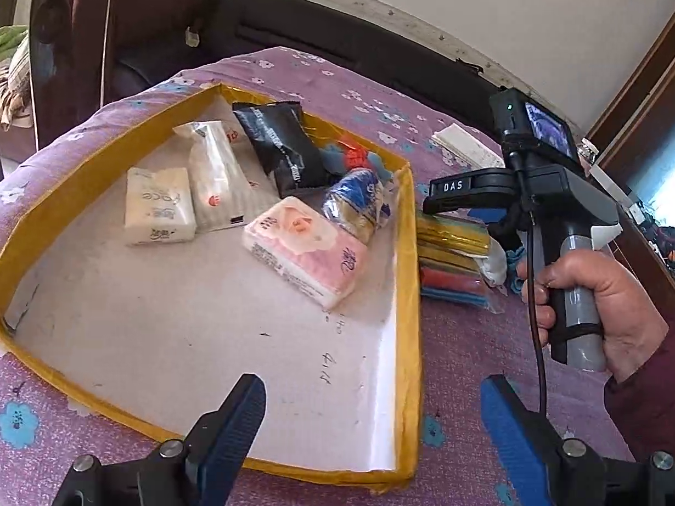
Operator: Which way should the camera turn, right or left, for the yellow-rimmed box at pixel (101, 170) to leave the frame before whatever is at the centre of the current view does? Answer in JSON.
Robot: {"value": "right"}
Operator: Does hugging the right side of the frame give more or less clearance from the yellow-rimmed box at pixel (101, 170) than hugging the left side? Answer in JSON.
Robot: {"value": "more"}
